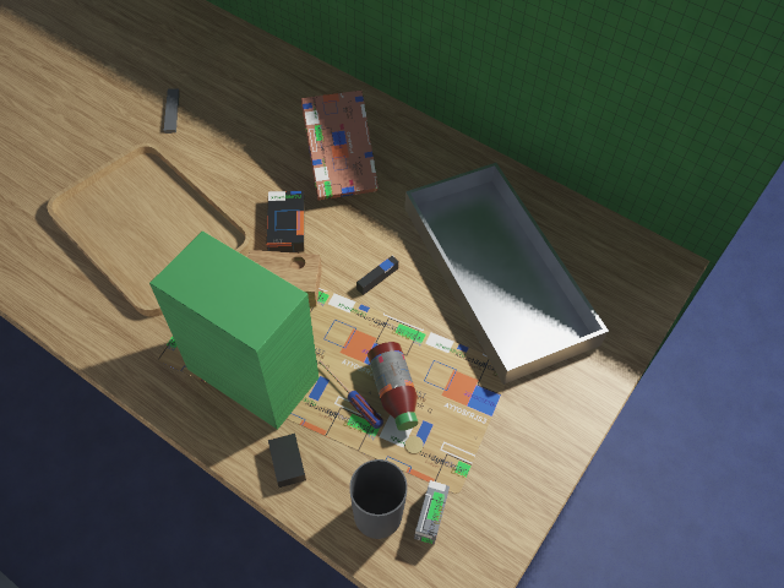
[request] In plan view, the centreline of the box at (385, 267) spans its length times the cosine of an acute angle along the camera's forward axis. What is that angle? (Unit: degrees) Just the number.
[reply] 45
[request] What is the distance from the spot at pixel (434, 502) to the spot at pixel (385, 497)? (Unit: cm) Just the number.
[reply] 7.4
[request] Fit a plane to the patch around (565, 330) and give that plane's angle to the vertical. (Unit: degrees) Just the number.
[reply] 90
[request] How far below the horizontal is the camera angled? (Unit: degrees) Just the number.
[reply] 58
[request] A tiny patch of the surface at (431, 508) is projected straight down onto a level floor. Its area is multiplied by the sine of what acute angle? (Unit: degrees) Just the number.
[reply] 90
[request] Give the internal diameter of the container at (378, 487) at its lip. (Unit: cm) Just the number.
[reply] 6.5
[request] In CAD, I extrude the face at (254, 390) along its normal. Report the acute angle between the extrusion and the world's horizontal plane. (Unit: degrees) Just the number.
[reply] 0
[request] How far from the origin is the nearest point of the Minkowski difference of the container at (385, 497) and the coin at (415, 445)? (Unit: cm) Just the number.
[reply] 6.3
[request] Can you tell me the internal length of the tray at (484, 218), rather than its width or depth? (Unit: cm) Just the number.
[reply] 33.9
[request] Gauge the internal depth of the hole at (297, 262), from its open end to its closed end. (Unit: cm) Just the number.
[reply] 1.1
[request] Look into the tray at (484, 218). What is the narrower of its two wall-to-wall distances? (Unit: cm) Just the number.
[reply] 15.4
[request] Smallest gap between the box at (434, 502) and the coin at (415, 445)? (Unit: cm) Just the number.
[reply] 5.2
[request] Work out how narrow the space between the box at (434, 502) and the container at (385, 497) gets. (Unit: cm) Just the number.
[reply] 2.1
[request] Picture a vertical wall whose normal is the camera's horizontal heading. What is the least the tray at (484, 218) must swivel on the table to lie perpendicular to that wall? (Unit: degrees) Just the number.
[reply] 25
